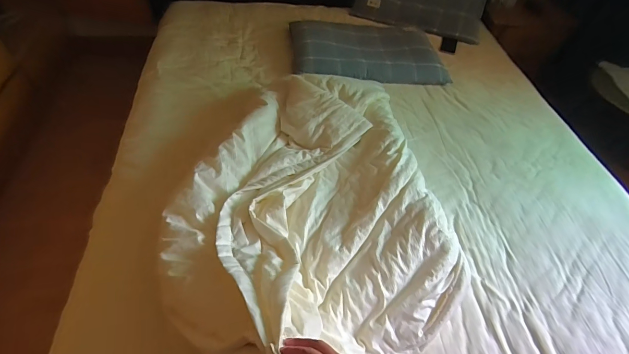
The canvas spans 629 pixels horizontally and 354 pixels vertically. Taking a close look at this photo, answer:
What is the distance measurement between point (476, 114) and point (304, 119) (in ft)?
2.463

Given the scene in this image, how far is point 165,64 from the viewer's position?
1.343 meters

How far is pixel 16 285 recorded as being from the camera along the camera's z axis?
1.404m

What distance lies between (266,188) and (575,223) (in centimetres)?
96.2

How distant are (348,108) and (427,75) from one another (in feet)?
1.748

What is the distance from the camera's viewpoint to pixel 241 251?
707mm

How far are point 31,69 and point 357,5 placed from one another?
1.586 metres

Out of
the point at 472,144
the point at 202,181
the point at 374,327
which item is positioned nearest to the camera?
the point at 374,327

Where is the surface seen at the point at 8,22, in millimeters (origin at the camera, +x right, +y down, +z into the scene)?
(-1354, -686, 1478)

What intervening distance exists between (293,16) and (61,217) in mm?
1499

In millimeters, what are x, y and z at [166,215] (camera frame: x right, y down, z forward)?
(-361, 93, 803)

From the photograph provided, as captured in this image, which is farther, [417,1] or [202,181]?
[417,1]

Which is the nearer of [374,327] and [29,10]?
[374,327]

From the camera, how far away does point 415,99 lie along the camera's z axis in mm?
1383

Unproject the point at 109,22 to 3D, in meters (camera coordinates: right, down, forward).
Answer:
(-1.037, -0.783, 1.679)

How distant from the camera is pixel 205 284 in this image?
618 mm

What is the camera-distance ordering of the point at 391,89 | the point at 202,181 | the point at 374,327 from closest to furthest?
the point at 374,327, the point at 202,181, the point at 391,89

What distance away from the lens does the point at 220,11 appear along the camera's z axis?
1628mm

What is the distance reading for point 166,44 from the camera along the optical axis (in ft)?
4.702

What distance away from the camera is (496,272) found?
2.966 ft

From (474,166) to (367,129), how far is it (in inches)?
17.04

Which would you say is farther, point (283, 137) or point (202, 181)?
point (283, 137)

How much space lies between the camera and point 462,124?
130.2cm
